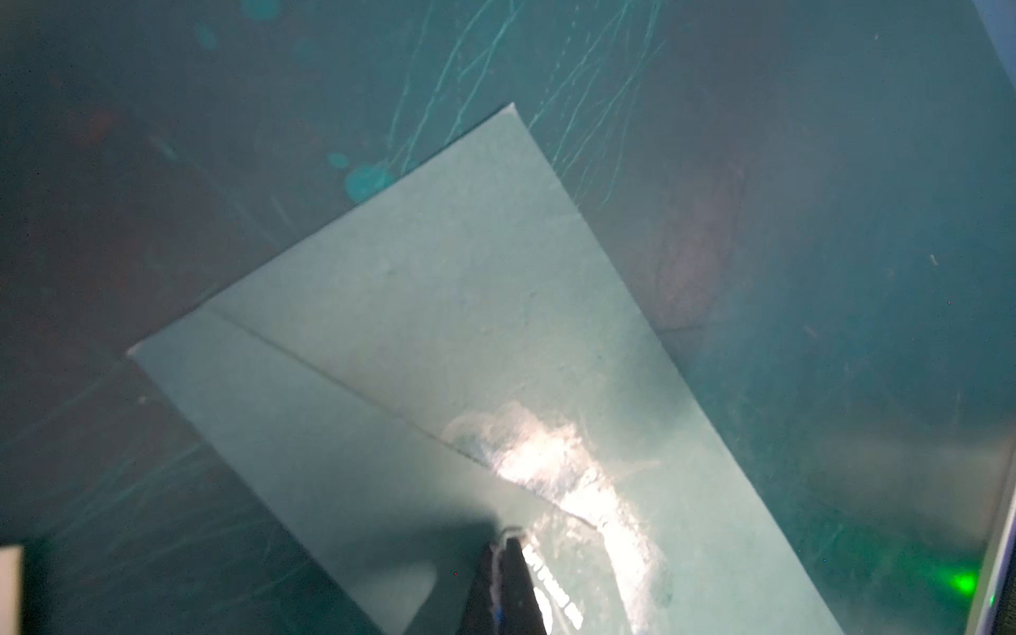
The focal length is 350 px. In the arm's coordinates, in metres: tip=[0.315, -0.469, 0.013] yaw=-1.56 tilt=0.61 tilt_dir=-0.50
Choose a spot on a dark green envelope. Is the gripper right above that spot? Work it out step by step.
Dark green envelope: at (440, 308)
Where the gripper would land: (499, 539)
Error right in the image ≈ -0.017 m
Error up in the image ≈ 0.058 m
Image right, in the arm's axes = (cos(yaw), sin(yaw)) = (cos(-1.56), sin(-1.56)) = (0.011, -1.000)
Image up, in the arm's axes = (-sin(yaw), cos(yaw)) = (1.000, 0.011)
Move = error right × image right + error up × image up = -0.017 × (0.011, -1.000) + 0.058 × (1.000, 0.011) = (0.058, 0.018) m
Goal = tip + move = (0.315, -0.469) + (0.058, 0.018) = (0.373, -0.451) m
Distance to move = √(0.058² + 0.018²) = 0.061 m
Lined up (within 0.02 m)? 0.061 ≥ 0.02, so no
